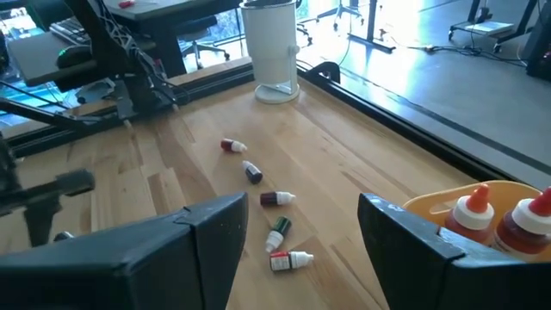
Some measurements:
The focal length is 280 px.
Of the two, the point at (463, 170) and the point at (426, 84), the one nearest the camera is the point at (463, 170).
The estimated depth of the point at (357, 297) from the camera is 28.5 cm.
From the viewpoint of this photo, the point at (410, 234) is 7.1 cm away.
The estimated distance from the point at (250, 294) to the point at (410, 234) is 26.9 cm.
